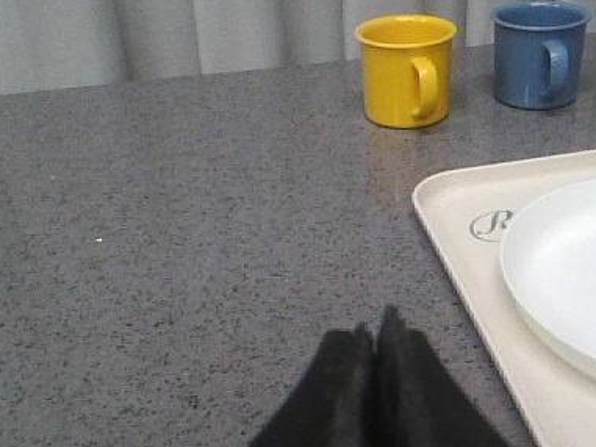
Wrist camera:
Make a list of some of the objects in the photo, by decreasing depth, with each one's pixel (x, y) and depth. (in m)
- blue mug: [538, 46]; 0.584 m
- yellow mug: [405, 58]; 0.556 m

